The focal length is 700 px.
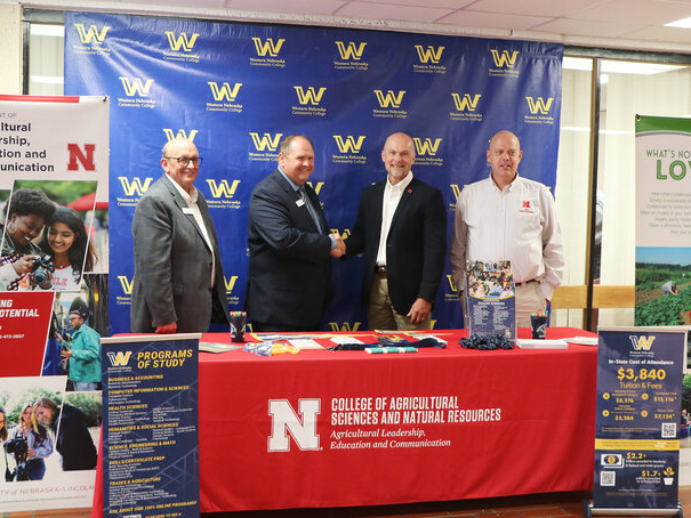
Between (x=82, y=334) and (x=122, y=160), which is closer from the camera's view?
(x=82, y=334)

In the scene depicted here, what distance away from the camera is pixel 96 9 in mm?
4637

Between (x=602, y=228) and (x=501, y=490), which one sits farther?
(x=602, y=228)

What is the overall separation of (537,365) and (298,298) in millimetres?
1549

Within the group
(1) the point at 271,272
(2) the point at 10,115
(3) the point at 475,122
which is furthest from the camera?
(3) the point at 475,122

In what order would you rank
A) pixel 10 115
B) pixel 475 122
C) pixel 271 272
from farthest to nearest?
pixel 475 122, pixel 271 272, pixel 10 115

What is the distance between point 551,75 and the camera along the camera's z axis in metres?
5.35

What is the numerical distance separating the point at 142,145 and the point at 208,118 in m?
0.49

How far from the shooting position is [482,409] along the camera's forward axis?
341cm

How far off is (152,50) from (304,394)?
9.09ft

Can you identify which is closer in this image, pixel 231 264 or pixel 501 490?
pixel 501 490

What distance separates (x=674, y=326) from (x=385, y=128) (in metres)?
2.39

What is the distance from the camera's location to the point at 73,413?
3365mm

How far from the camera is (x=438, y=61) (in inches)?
204

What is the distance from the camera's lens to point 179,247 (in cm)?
389

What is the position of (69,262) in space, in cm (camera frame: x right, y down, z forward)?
(-131, 2, 335)

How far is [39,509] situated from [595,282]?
4.25 meters

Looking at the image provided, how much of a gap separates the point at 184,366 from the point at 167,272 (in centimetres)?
95

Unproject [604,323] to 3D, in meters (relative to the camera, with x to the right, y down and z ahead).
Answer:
(2.12, 0.53, 5.73)

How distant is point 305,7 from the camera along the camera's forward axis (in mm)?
4729

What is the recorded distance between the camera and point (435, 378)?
11.0 ft

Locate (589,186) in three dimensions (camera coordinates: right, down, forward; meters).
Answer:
(1.94, -0.58, 5.57)

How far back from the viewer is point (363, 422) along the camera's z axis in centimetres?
329
